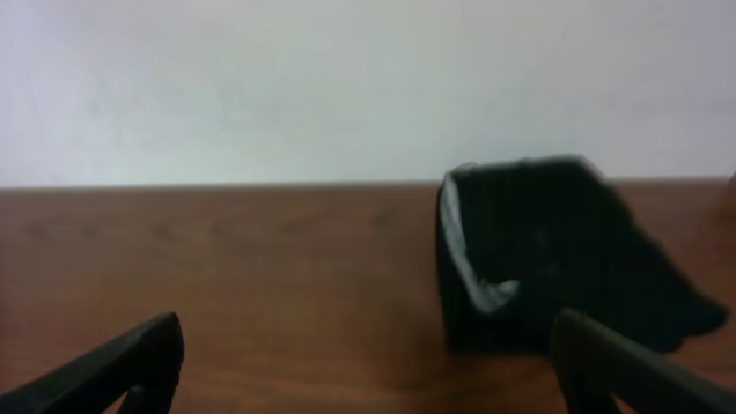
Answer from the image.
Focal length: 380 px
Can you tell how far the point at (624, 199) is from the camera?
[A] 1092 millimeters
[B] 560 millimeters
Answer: B
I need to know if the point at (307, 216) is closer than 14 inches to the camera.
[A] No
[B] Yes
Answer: A
